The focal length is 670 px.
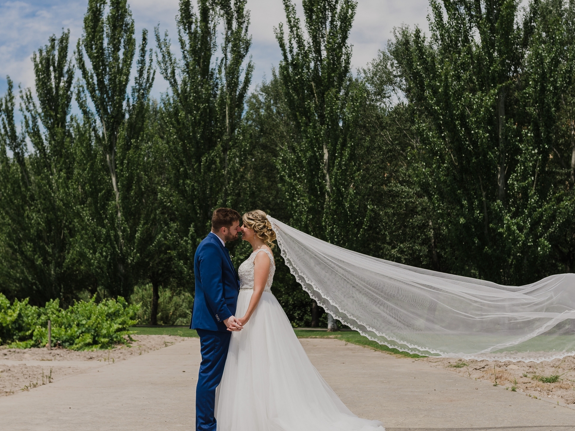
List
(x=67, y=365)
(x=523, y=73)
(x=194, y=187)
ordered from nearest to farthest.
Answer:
(x=67, y=365), (x=523, y=73), (x=194, y=187)

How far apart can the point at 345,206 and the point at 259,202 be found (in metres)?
11.0

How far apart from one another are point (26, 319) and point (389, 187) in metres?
18.1

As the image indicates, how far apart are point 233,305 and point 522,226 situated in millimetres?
15321

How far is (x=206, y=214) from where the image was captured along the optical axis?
25.3 m

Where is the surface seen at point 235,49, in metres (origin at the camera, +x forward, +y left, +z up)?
(25.95, 2.03, 6.55)

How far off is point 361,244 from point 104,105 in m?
12.1

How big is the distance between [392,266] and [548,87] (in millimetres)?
15123

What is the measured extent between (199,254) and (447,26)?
17237 millimetres

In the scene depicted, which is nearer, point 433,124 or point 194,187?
point 433,124

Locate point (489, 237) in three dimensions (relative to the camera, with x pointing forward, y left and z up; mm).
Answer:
(19822, -5950, -640)

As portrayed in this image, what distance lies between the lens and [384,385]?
9.07 metres

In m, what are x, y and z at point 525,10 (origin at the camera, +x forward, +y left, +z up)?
(27.01, -9.70, 8.36)

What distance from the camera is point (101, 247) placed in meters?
25.9

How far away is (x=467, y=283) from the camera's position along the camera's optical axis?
665 cm

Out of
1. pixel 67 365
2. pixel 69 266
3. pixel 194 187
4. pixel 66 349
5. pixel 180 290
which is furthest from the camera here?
pixel 180 290

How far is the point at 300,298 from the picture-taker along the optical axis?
31005mm

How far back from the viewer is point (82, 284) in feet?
109

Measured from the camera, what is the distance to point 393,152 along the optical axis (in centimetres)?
3186

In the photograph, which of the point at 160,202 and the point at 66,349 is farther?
the point at 160,202

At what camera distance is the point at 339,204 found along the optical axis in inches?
894

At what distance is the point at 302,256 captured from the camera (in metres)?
6.62
